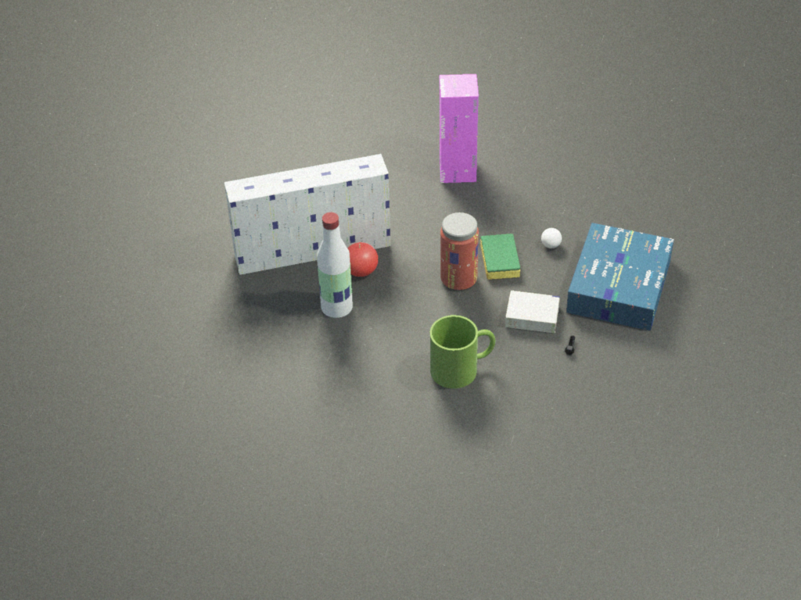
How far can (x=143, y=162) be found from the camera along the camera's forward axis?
120.87 inches

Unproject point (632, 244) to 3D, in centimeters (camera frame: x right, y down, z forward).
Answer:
(44.9, -10.8, 278.2)

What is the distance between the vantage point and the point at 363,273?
2.785m

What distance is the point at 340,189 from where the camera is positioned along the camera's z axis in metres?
2.736

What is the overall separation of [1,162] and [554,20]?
4.313ft

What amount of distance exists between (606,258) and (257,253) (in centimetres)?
67.5

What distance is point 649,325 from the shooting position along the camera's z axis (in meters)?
2.691

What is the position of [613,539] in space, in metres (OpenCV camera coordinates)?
(0.352, 0.396, 2.375)

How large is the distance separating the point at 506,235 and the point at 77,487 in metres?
0.967

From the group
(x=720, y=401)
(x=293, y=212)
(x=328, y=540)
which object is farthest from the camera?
(x=293, y=212)

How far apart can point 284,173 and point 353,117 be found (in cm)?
46.4

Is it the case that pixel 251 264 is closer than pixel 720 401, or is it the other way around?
pixel 720 401

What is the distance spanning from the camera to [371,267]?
2.786 m

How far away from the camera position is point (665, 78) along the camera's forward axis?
324.0cm

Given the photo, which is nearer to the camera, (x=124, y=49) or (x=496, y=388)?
(x=496, y=388)

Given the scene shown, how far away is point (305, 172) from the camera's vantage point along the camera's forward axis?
274.6 centimetres

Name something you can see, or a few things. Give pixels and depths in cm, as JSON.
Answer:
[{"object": "sponge", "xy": [500, 256], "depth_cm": 281.2}]

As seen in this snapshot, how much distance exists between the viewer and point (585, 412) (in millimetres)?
2566
